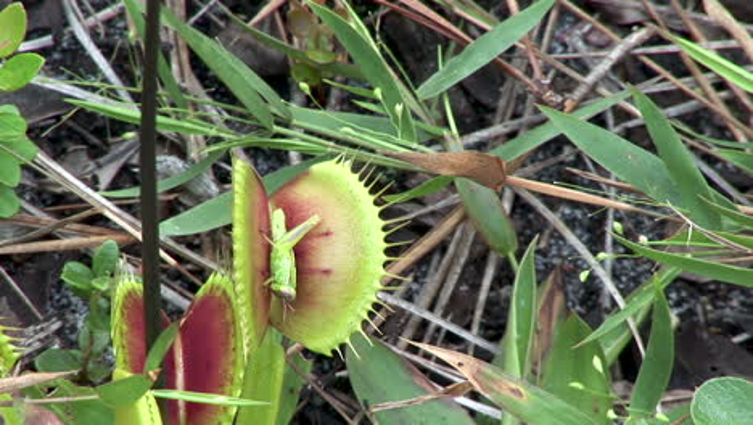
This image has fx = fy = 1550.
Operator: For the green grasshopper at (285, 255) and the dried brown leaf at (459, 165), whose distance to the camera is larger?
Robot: the dried brown leaf
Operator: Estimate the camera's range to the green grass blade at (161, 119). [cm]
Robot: 24.3 cm
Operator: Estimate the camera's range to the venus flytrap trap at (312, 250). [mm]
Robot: 209 mm
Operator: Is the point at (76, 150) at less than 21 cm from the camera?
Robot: no
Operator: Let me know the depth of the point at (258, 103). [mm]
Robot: 241 mm
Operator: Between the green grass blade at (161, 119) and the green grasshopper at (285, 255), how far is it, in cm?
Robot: 5.1 cm
